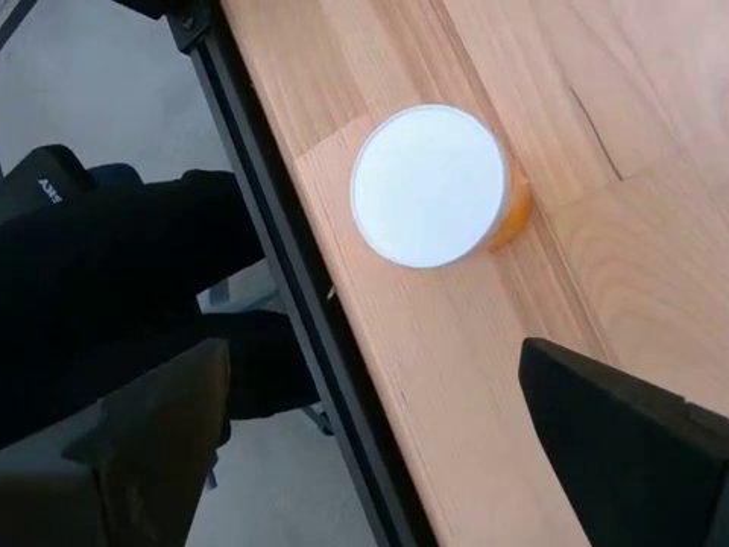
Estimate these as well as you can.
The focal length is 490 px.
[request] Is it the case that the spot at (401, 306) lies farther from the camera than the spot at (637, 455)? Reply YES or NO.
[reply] YES
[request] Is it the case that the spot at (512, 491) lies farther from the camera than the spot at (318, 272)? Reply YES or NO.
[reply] NO
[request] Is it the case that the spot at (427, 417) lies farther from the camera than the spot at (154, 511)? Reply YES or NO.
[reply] YES
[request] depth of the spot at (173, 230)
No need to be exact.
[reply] 25 in
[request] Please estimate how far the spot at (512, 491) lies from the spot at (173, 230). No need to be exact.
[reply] 22 in
